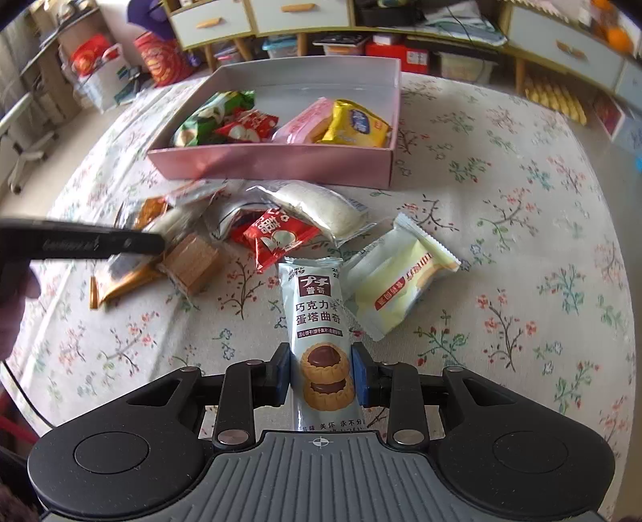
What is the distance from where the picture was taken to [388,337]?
196 mm

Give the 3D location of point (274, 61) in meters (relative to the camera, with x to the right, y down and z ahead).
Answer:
(-0.063, -0.290, 0.323)

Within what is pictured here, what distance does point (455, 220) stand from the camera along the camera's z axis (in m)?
0.23

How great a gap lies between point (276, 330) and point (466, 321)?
0.14m

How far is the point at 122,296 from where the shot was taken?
0.24 metres

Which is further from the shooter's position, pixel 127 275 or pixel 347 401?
pixel 127 275

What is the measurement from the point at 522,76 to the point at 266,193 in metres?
1.13

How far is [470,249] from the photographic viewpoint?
217 mm

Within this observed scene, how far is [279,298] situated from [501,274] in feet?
0.56

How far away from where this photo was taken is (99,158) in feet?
1.21

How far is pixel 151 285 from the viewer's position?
0.778ft

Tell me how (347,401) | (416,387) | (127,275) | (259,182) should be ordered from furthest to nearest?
(259,182) → (127,275) → (347,401) → (416,387)

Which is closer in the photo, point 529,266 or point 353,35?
point 529,266

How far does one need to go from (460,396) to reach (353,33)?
47.05 inches

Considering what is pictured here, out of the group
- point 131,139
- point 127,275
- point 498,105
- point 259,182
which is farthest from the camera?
point 131,139

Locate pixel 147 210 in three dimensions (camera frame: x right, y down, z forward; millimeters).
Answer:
(-181, -70, 268)

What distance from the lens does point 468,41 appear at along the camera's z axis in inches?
26.02

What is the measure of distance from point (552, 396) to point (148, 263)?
1.079ft

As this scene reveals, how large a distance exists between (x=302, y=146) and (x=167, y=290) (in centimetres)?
16.5

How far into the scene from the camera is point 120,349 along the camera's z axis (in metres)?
0.21

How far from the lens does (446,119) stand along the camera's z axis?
11.50 inches

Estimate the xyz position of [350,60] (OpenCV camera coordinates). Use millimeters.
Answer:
(36, -274, 307)
